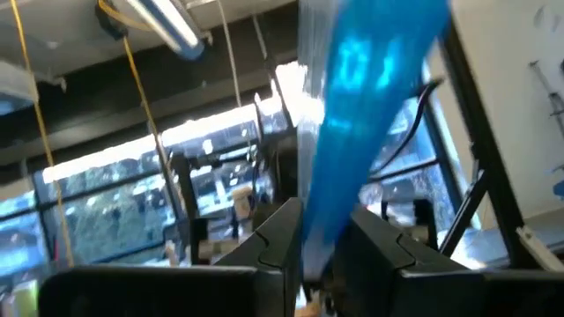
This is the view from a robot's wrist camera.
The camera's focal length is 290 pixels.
The distance between the camera and the spot at (114, 164) comes out to 3.5 metres.
Of the spot at (264, 262) and the spot at (431, 168), the lower depth value goes to the spot at (264, 262).
The spot at (177, 137) is at a depth of 3.5 metres.
From the lens, the spot at (34, 159) is about 3.5 metres away.
The spot at (114, 164) lies at a distance from the spot at (263, 42) of about 2.4 metres.
The straight-line distance between the spot at (177, 137) and the spot at (63, 38) is 1.6 metres.
In camera coordinates, the spot at (263, 42) has a depth of 3.6 metres.
